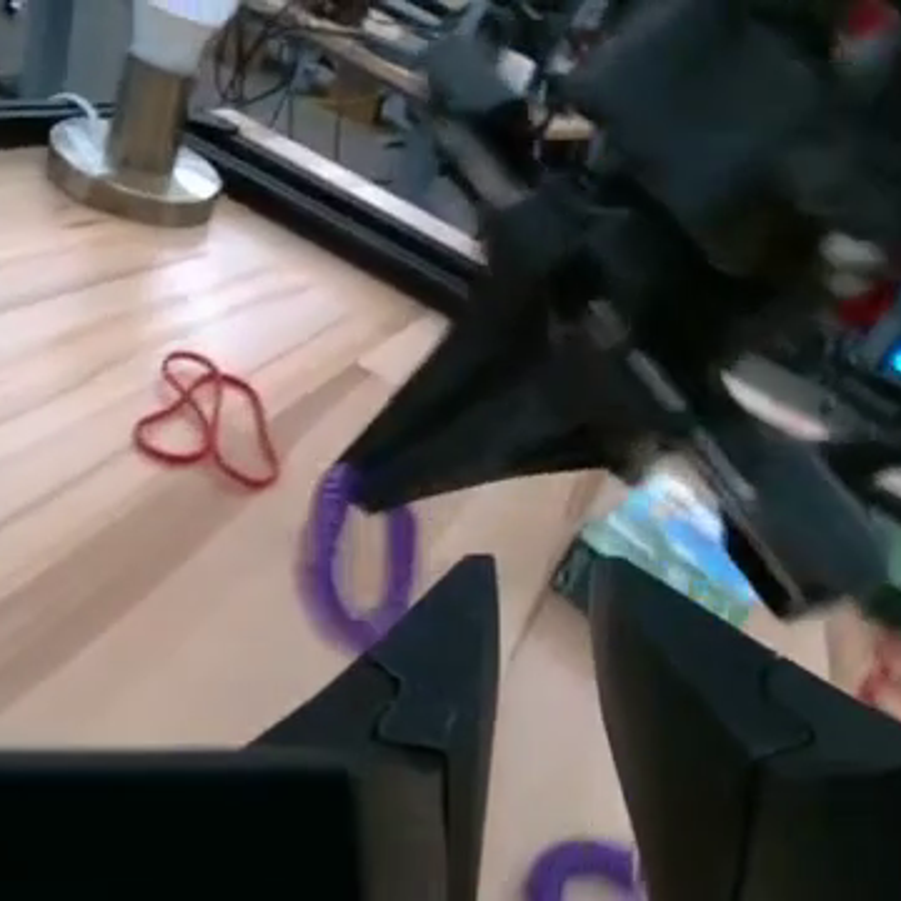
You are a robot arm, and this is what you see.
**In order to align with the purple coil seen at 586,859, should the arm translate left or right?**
right

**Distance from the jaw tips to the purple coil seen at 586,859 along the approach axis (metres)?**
about 0.087 m

